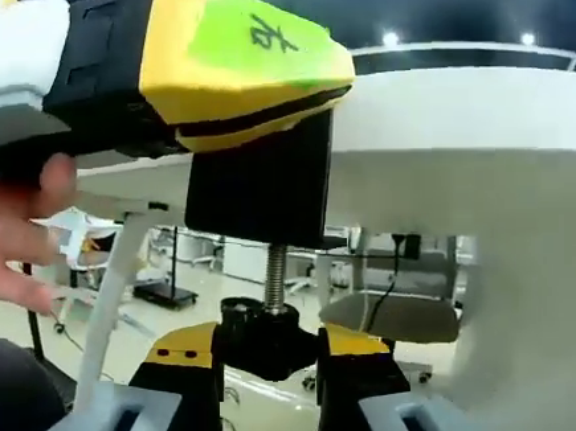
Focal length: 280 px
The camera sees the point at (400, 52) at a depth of 269.6 cm.
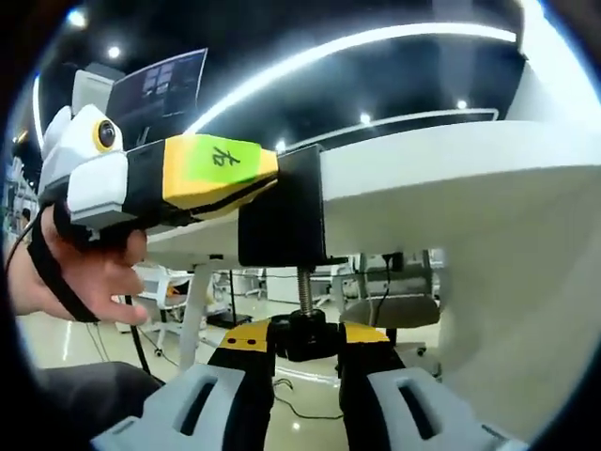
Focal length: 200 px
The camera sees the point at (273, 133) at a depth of 317.4 cm.
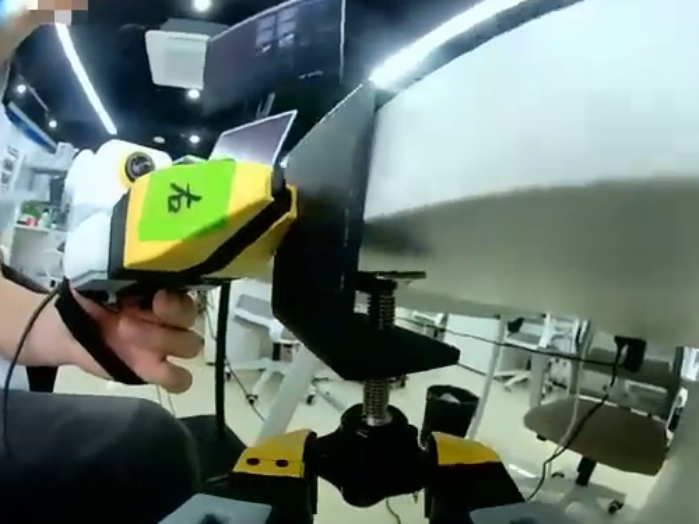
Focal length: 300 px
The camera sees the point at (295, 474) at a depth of 6.8 cm.
